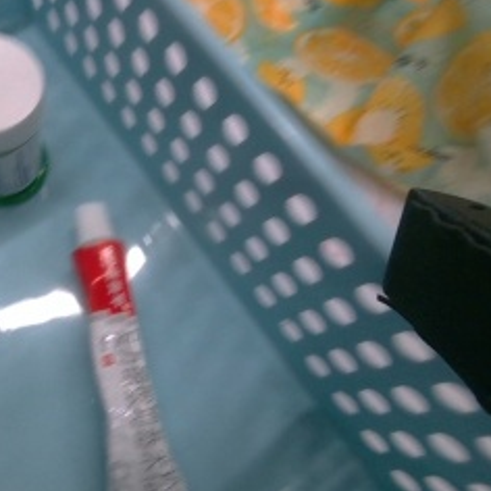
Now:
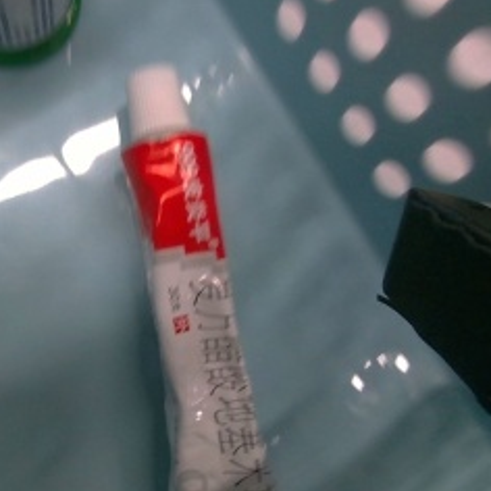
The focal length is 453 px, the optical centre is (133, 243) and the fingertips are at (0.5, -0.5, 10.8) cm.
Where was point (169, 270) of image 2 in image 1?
[99, 325]
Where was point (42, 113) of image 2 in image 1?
[22, 234]
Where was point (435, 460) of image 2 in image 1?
[311, 466]
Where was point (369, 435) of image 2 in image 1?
[257, 448]
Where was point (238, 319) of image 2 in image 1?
[147, 359]
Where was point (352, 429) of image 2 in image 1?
[244, 444]
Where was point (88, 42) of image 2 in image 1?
[53, 191]
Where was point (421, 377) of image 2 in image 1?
[293, 405]
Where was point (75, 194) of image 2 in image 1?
[43, 286]
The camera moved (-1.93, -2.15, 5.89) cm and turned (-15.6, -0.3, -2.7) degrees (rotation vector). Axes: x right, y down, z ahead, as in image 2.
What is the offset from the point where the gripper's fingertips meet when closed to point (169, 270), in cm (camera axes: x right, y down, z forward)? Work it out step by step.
Match in image 1: (99, 325)
Lens distortion: small
Without the rotation = (99, 325) rotated by (15.6, 0.3, 2.7) degrees = (101, 199)
Disparity in y = 199 − 270 = -71 px
Pixels from centre = 199 − 243 = -44 px
Depth = (focal length × move down − pixels from centre × move ahead) ÷ disparity = (453 × (-2.15) − (-44) × 5.89) ÷ (-71) = (-973.95 − (-259.16)) ÷ (-71) = -714.79 ÷ (-71) = 10.1 cm
Right of the camera = (x − centre x) × depth ÷ focal length = (169 − 133) × 10.1 ÷ 453 = 0.8 cm
Down from the camera = (y − centre y) × depth ÷ focal length = (270 − 243) × 10.1 ÷ 453 = 0.6 cm
Offset = (right, down, depth) − fingertips = (0.8, 0.6, 10.1) − (0.5, -0.5, 10.8) = (0.3, 1.1, -0.7) cm
Would the fingertips close on that exact spot? yes
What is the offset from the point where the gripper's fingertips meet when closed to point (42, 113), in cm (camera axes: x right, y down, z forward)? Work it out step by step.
Match in image 1: (22, 234)
Lens distortion: small
Without the rotation = (22, 234) rotated by (15.6, 0.3, 2.7) degrees = (23, 101)
Disparity in x = 23 − 42 = -19 px
Pixels from centre = 23 − 133 = -110 px
Depth = (focal length × move right − pixels from centre × move ahead) ÷ disparity = (453 × (-1.93) − (-110) × 5.89) ÷ (-19) = (-874.29 − (-647.9)) ÷ (-19) = -226.39 ÷ (-19) = 11.9 cm
Right of the camera = (x − centre x) × depth ÷ focal length = (42 − 133) × 11.9 ÷ 453 = -2.4 cm
Down from the camera = (y − centre y) × depth ÷ focal length = (113 − 243) × 11.9 ÷ 453 = -3.4 cm
Offset = (right, down, depth) − fingertips = (-2.4, -3.4, 11.9) − (0.5, -0.5, 10.8) = (-2.9, -2.9, 1.1) cm
Would the fingertips close on that exact spot? no
